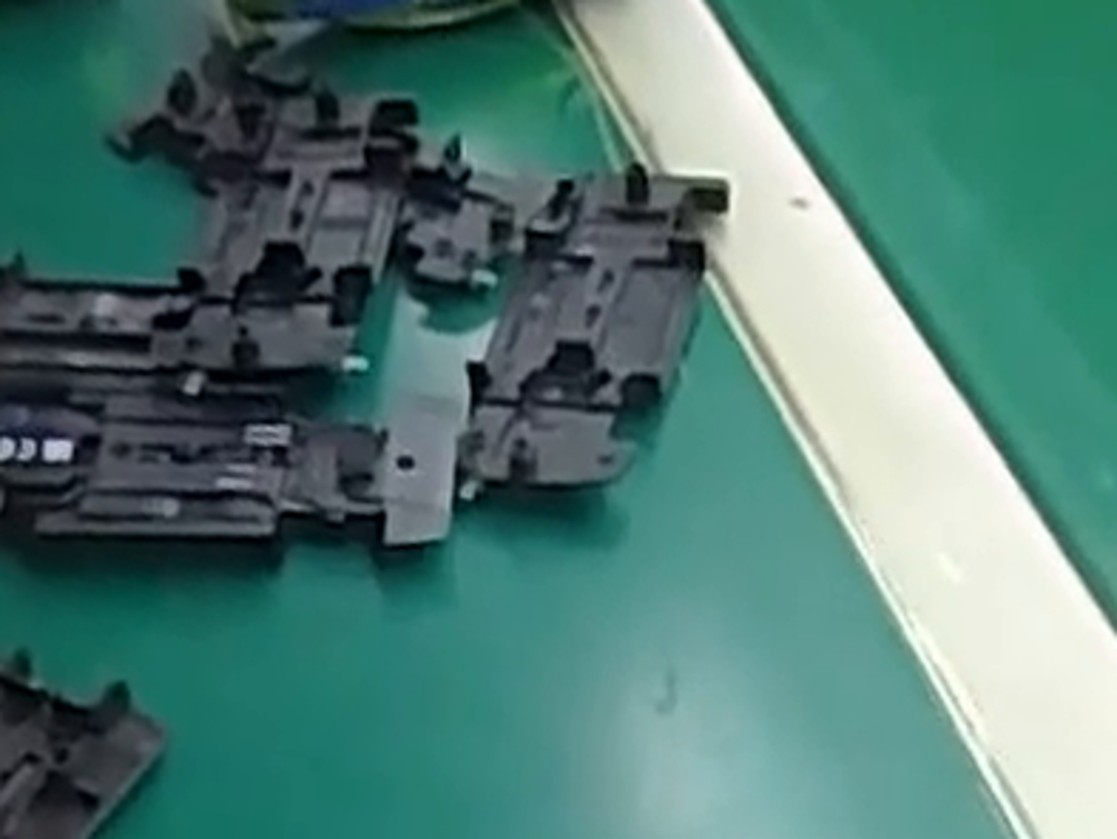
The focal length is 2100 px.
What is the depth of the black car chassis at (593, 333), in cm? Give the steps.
Endpoints: (651, 170), (524, 496)
Real size: about 8.6 cm
Size in pixels = sqrt((651 - 524)^2 + (496 - 170)^2) = 350 px
Depth = focal length * real size / size in pixels = 2100 * 8.6 / 350 = 51.6 cm
